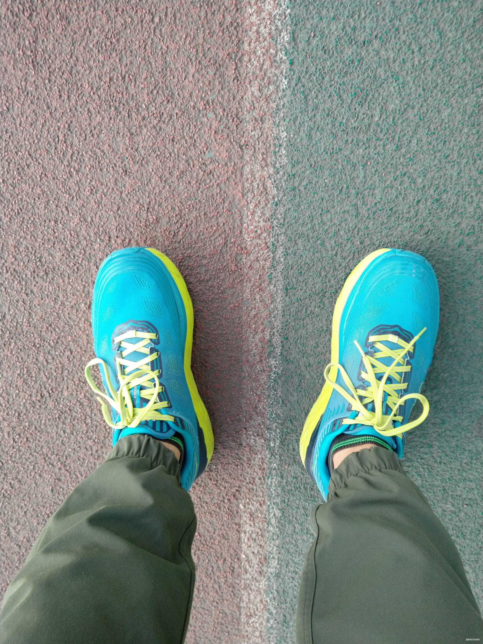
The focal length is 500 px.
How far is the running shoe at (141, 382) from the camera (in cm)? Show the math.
Opposite edges: (144, 247), (182, 486)
Actual span across the line of sight ~ 27.8 cm
Span in the image = sqrt((182 - 144)**2 + (486 - 247)**2) = 242 px
Distance = focal length * actual span / span in the image = 500 * 27.8 / 242 = 57.4 cm
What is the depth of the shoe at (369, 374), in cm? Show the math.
Opposite edges: (391, 249), (325, 499)
Actual span across the line of sight ~ 29.4 cm
Span in the image = sqrt((391 - 325)**2 + (499 - 249)**2) = 259 px
Distance = focal length * actual span / span in the image = 500 * 29.4 / 259 = 56.8 cm
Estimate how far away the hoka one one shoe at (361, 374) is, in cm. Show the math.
Opposite edges: (391, 249), (325, 499)
Actual span across the line of sight ~ 29.4 cm
Span in the image = sqrt((391 - 325)**2 + (499 - 249)**2) = 259 px
Distance = focal length * actual span / span in the image = 500 * 29.4 / 259 = 56.8 cm
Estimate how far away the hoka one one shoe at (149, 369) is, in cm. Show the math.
Opposite edges: (147, 248), (185, 490)
Actual span across the line of sight ~ 28.1 cm
Span in the image = sqrt((185 - 147)**2 + (490 - 248)**2) = 245 px
Distance = focal length * actual span / span in the image = 500 * 28.1 / 245 = 57.3 cm
